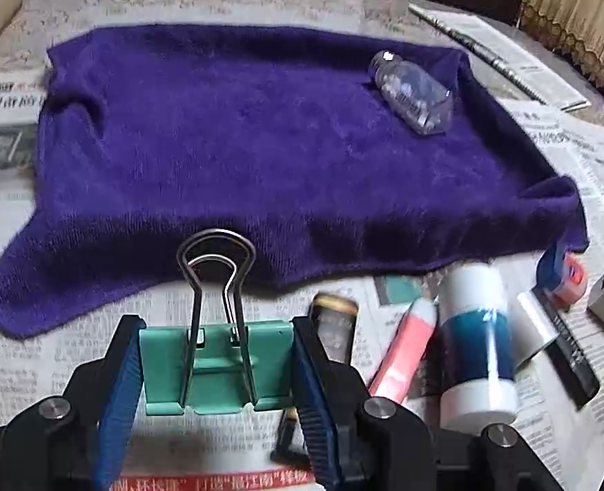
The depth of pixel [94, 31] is 10.4 in.
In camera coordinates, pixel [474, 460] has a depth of 2.8 in.
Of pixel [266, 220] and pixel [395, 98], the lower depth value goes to pixel [266, 220].
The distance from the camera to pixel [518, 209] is 9.3 in.
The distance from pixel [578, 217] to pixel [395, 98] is 7.1 in.
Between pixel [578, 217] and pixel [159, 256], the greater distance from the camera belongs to pixel [578, 217].
